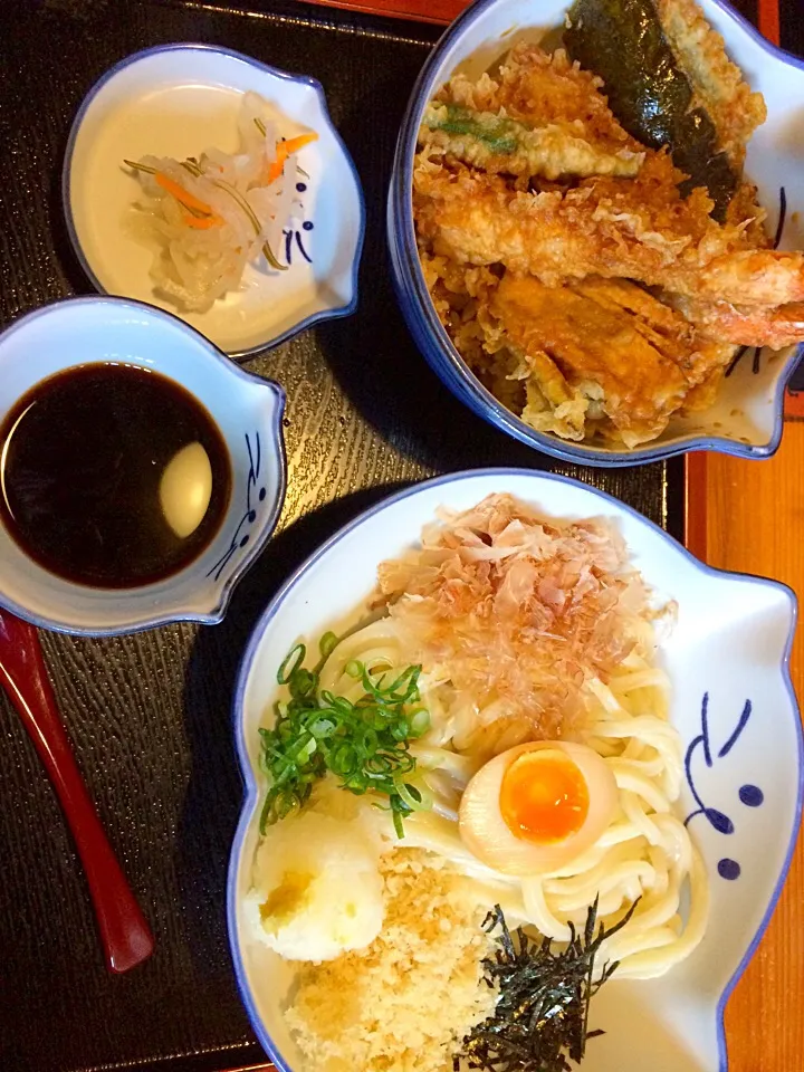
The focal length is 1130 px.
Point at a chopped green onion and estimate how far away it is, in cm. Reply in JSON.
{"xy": [342, 738], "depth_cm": 32.0}
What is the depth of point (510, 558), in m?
0.337
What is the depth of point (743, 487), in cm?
39.3
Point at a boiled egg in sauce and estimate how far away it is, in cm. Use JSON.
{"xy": [537, 806], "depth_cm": 32.6}
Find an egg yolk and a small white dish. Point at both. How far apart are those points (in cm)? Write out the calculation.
Egg yolk: at (544, 796), depth ≈ 32.7 cm
Small white dish: at (194, 125), depth ≈ 34.3 cm
Offset across the image ≈ 22.5 cm
Depth offset = 34.3 - 32.7 = 1.6 cm
Total distance = √(offset across the image² + depth offset²) = √(22.5² + 1.6²) = 22.6 cm
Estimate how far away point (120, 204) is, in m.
0.334
